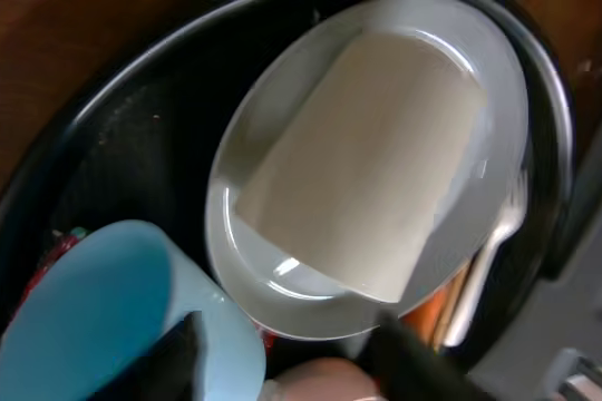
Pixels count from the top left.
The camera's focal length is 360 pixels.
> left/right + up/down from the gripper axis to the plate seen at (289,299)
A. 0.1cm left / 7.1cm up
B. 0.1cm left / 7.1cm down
B
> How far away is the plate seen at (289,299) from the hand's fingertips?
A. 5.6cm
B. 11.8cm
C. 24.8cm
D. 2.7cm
B
